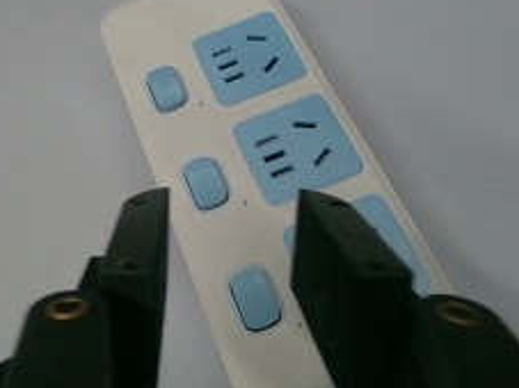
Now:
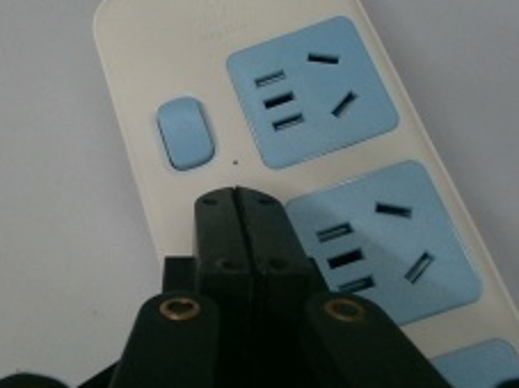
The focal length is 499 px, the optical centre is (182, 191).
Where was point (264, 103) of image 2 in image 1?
[218, 67]
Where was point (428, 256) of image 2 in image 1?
[328, 150]
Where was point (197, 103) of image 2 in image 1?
[174, 70]
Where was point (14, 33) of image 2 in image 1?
[41, 46]
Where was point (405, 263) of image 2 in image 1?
[314, 155]
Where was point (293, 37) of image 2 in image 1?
[237, 26]
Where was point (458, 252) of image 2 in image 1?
[347, 146]
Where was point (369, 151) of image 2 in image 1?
[288, 91]
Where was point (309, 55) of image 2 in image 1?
[247, 37]
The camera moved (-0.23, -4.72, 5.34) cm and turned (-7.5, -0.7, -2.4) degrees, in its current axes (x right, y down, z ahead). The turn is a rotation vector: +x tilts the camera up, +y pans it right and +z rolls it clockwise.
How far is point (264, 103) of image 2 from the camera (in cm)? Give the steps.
In image 1: (218, 67)
Lens distortion: small
Corrected for the turn = (218, 67) rotated by (7.5, 0.7, 2.4) degrees = (233, -3)
Parallax in y = -3 - 103 = -106 px
Pixels from centre = -3 - 191 = -194 px
Depth = (focal length * move down - pixels from centre * move ahead) / parallax = (499 * (-4.72) - (-194) * 5.34) / (-106) = (-2355.28 - (-1035.96)) / (-106) = -1319.32 / (-106) = 12.4 cm
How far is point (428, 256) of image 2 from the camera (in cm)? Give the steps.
In image 1: (328, 150)
Lens distortion: small
Corrected for the turn = (328, 150) rotated by (7.5, 0.7, 2.4) degrees = (340, 89)
Parallax in y = 89 - 256 = -167 px
Pixels from centre = 89 - 191 = -102 px
Depth = (focal length * move down - pixels from centre * move ahead) / parallax = (499 * (-4.72) - (-102) * 5.34) / (-167) = (-2355.28 - (-544.68)) / (-167) = -1810.6 / (-167) = 10.8 cm
